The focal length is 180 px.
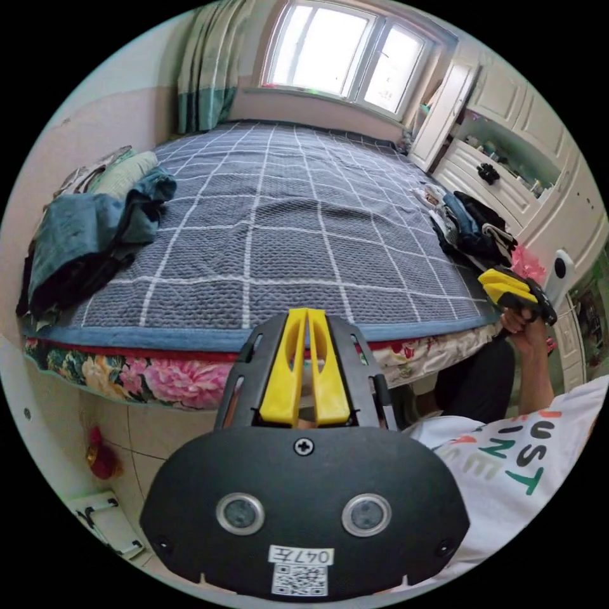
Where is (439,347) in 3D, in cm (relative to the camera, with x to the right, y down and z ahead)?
(33.2, 9.9, 36.7)

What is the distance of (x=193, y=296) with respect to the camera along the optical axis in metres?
0.27

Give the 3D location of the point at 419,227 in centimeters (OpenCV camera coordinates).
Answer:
(48.7, -34.8, 63.0)

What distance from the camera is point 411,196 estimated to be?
0.78m

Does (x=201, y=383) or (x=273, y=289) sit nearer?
(x=201, y=383)

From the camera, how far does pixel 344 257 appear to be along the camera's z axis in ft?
1.37

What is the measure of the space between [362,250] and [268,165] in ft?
1.82

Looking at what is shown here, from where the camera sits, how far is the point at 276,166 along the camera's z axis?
598 mm

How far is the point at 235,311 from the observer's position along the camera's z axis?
0.28 meters

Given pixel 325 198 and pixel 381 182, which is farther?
pixel 381 182

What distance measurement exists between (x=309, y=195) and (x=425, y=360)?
1.924 ft

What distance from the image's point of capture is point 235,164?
0.56 meters

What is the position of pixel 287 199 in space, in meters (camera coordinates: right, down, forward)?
(-0.057, -0.317, 0.461)

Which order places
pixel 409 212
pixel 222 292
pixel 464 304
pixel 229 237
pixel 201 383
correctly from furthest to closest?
pixel 409 212
pixel 464 304
pixel 229 237
pixel 222 292
pixel 201 383

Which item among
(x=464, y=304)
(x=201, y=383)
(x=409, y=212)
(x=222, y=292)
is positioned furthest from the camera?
(x=409, y=212)

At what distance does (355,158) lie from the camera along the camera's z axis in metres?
0.93

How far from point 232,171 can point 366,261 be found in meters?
0.59

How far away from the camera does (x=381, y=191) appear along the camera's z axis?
714 mm

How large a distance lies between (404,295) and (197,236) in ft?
1.67

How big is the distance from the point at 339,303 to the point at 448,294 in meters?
0.41

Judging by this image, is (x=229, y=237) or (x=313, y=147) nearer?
(x=229, y=237)

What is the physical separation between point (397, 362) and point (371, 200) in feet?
2.12

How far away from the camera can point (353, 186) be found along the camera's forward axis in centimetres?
66.4
